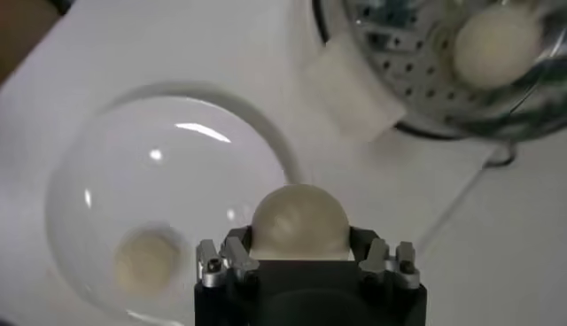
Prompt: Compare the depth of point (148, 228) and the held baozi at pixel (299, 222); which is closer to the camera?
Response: the held baozi at pixel (299, 222)

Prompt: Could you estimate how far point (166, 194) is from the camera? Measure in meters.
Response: about 0.421 m

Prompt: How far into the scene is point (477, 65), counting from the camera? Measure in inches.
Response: about 10.9 in

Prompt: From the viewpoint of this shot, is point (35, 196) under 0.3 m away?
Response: no

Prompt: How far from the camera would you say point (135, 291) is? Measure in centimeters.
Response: about 42.9 cm

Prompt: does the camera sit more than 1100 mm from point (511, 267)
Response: no

